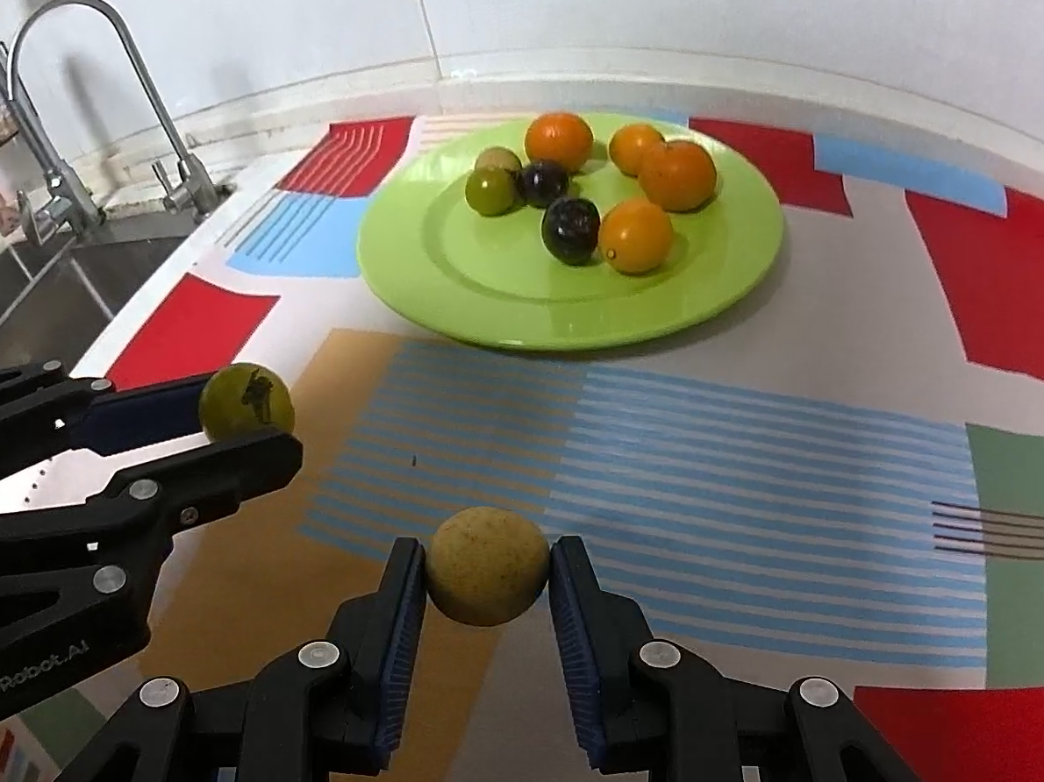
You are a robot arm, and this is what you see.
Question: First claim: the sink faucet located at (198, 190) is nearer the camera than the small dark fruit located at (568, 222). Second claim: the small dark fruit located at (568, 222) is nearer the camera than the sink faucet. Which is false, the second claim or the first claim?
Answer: the first claim

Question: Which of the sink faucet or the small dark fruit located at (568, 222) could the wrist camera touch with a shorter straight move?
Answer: the small dark fruit

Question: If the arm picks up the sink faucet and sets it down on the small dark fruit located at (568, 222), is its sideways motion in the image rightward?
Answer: yes

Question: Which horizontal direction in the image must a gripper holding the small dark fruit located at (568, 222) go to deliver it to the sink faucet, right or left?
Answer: left

